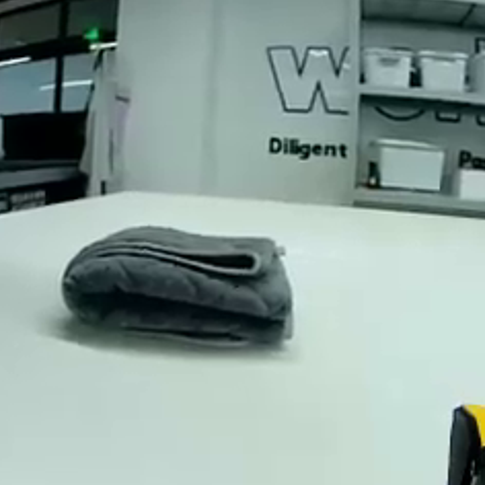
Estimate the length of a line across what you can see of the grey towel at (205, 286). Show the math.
True span ≈ 17.8 cm
Edges: (65, 271), (290, 296)
Span in the image = √((290 − 65)² + (296 − 271)²) = 226 px
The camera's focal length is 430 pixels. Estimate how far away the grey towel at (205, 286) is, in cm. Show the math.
Distance from the camera = focal length × true span / span in the image = 430 × 17.8 / 226 = 33.9 cm
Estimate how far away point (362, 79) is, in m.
2.47
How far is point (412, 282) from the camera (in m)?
0.49
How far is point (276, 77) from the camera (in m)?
2.85
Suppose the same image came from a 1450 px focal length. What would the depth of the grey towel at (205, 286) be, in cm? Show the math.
Distance from the camera = focal length × true span / span in the image = 1450 × 17.8 / 226 = 114.2 cm
